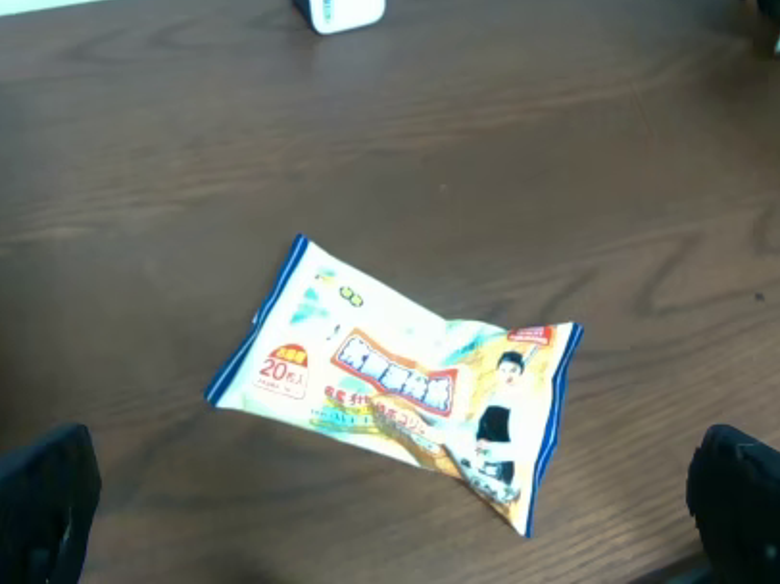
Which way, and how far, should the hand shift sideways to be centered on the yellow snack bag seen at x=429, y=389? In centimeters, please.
Around 2.6cm right.

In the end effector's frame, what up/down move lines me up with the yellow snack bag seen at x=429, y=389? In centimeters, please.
It's 20.0cm down in the gripper's frame.

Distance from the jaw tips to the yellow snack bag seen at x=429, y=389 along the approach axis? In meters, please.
The yellow snack bag seen at x=429, y=389: 0.257m.

